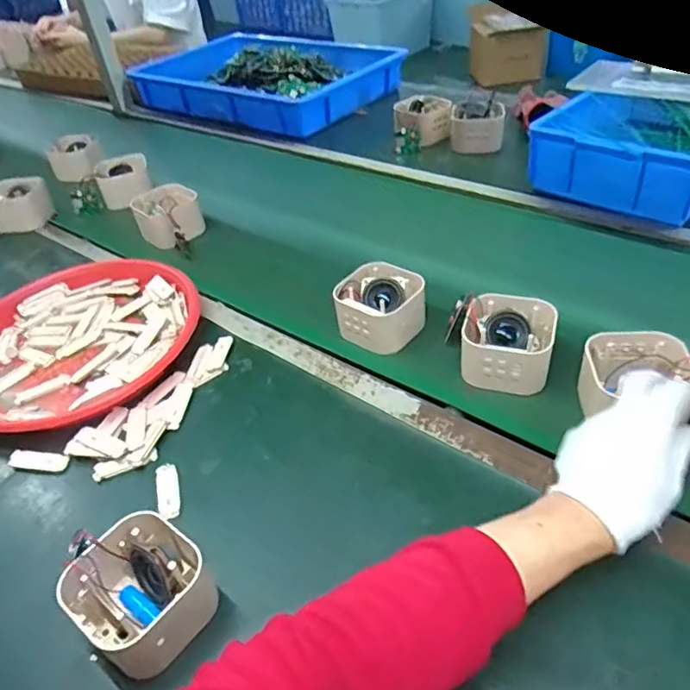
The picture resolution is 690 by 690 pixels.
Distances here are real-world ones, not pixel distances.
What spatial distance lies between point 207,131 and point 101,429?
0.866 meters

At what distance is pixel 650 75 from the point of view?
3.063 ft

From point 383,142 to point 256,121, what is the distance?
11.06 inches

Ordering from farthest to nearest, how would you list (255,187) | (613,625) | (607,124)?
(255,187), (607,124), (613,625)

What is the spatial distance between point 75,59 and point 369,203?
1.217 metres

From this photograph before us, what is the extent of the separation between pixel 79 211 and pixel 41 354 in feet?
1.304

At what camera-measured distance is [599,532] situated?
393mm

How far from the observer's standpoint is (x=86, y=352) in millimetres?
694

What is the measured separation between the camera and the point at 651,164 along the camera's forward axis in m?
0.747

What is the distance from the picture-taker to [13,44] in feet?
6.485

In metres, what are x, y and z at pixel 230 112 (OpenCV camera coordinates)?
(-0.246, -0.500, 1.252)

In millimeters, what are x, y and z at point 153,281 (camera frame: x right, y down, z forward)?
(-257, -85, 779)

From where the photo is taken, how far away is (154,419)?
23.83 inches

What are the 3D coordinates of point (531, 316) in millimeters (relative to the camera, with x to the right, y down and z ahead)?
(193, -29, 602)

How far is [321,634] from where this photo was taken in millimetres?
289

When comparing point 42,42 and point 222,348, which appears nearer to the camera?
point 222,348

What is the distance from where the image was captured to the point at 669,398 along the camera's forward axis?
1.419 ft

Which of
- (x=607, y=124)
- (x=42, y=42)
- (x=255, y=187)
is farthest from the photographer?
(x=42, y=42)

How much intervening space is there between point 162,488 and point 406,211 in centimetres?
96.4

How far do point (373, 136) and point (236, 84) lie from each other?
12.53 inches

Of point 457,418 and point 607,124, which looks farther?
point 607,124

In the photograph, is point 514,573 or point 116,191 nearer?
point 514,573

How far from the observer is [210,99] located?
1274 millimetres
